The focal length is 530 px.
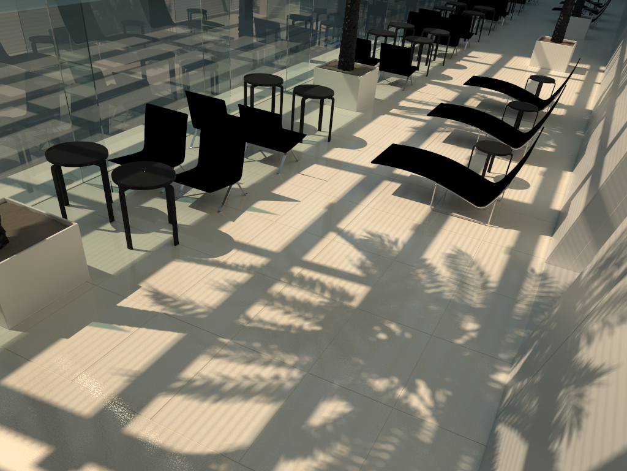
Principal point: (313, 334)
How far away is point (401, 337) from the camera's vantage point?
5.27 metres

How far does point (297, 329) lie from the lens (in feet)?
17.2

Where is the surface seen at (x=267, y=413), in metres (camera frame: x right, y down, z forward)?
(-0.37, 0.64, 4.37)

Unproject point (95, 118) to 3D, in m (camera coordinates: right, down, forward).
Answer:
(-2.66, -2.64, 6.53)

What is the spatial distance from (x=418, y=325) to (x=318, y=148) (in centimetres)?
475

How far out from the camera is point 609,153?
6.56m

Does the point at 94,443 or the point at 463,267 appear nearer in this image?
the point at 94,443

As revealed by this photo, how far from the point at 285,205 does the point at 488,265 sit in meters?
2.77

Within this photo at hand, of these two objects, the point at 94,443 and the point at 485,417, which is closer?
the point at 94,443

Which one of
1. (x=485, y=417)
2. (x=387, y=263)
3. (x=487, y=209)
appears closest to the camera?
(x=485, y=417)

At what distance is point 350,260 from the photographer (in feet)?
20.7

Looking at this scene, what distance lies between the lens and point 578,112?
11942 millimetres

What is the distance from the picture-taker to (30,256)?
15.8ft

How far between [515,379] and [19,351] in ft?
14.2

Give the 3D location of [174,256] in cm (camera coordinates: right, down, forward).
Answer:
(-158, -89, 605)

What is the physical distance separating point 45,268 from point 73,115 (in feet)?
8.97

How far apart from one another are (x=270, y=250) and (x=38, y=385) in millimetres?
2972

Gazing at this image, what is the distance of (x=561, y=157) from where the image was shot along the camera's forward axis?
31.6 feet

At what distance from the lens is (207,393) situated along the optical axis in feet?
14.7

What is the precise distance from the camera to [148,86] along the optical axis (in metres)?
7.73

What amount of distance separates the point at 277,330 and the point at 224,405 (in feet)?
3.52

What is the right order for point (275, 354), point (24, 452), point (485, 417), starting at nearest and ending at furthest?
point (24, 452) → point (485, 417) → point (275, 354)

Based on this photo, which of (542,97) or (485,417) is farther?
(542,97)
